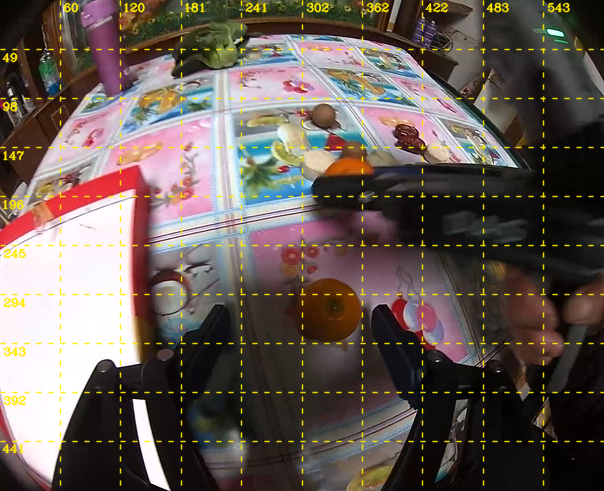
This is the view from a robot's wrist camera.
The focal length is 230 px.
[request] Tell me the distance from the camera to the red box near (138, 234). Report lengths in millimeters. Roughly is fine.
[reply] 114
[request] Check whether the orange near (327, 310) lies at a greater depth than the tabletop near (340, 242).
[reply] No.
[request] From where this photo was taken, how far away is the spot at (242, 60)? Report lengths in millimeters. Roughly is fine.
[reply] 289
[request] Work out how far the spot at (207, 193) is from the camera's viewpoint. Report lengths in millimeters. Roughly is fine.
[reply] 154
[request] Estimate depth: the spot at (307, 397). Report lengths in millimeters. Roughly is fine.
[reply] 102
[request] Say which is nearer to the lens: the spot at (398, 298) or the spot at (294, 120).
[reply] spot at (398, 298)
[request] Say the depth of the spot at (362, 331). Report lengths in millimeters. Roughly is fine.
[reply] 120
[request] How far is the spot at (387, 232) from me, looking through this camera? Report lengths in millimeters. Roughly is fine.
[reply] 152
